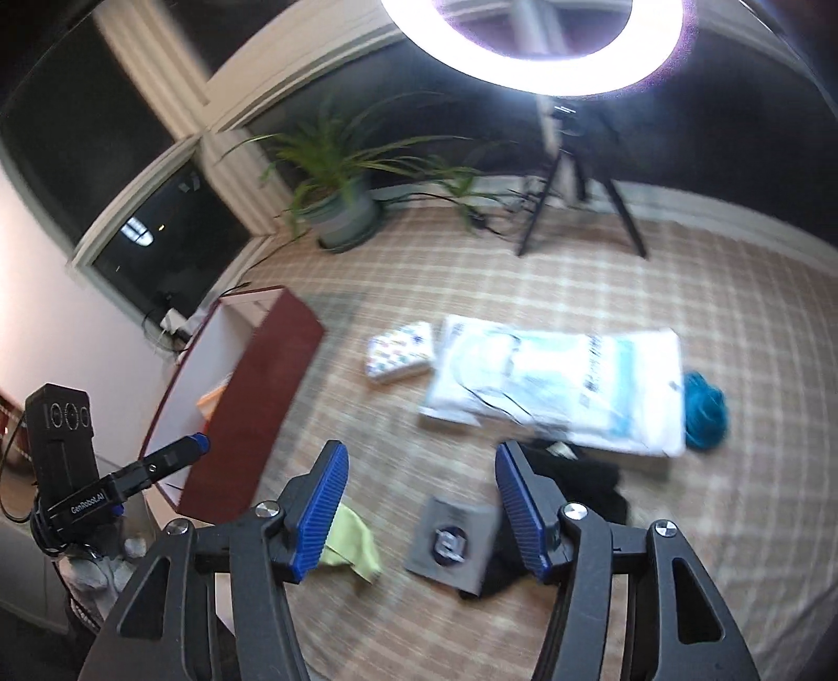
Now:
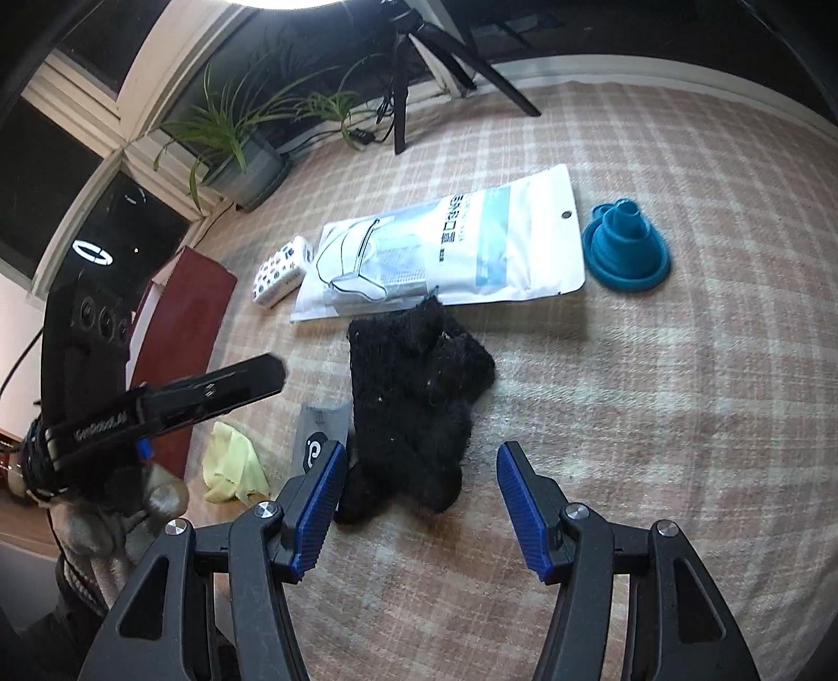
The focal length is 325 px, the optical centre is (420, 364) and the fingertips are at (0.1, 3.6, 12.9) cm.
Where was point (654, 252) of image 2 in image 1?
[721, 424]
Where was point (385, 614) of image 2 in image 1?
[491, 667]
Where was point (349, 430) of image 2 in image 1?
[492, 532]
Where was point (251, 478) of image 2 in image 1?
[366, 554]
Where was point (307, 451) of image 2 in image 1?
[435, 538]
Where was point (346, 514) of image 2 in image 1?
[477, 593]
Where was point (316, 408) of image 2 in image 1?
[449, 504]
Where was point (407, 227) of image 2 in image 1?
[551, 360]
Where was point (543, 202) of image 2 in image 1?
[657, 367]
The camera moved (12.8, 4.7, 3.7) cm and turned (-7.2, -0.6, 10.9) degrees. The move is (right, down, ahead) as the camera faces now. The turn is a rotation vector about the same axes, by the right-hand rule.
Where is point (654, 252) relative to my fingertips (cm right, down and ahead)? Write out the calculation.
In image 1: (721, 424)
Lens distortion: too large to triangulate
Depth by eye ≈ 15.1 cm
Right of the camera ≈ 14.3 cm
Down from the camera ≈ -6.8 cm
Offset = (right, down, depth) - fingertips = (14.3, -6.8, 15.1) - (0.1, 3.6, 12.9) = (14.2, -10.4, 2.2) cm
Would the fingertips close on that exact spot? no
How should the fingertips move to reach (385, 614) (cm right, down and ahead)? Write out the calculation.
In image 1: (491, 667)
Lens distortion: too large to triangulate
Depth by eye ≈ 16.5 cm
Right of the camera ≈ -2.3 cm
Down from the camera ≈ 16.4 cm
Offset = (right, down, depth) - fingertips = (-2.3, 16.4, 16.5) - (0.1, 3.6, 12.9) = (-2.4, 12.8, 3.6) cm
Would the fingertips close on that exact spot? no
